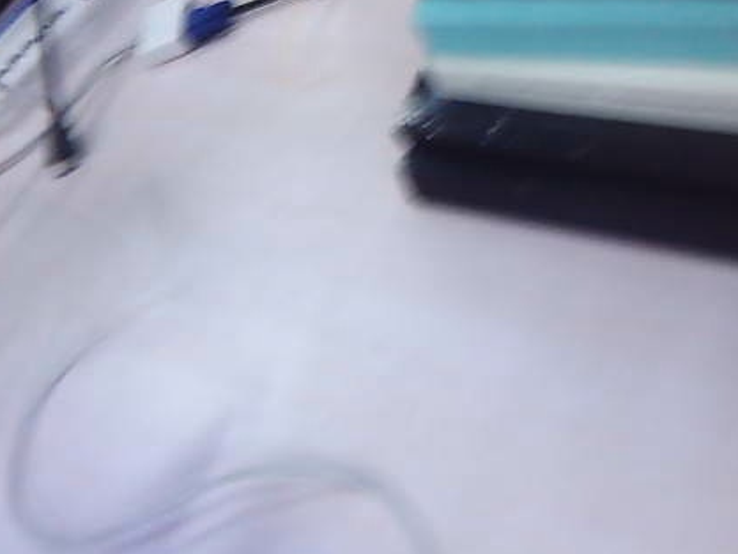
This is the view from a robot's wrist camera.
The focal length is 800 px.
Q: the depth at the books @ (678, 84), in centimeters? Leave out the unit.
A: 32.2
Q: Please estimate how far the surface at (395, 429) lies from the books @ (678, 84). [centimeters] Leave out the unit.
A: 19.0
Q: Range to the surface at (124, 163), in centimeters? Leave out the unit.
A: 57.0
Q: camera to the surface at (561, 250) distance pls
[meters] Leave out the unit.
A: 0.382
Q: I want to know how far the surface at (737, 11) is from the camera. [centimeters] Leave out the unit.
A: 29.3
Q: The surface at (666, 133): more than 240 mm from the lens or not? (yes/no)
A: yes
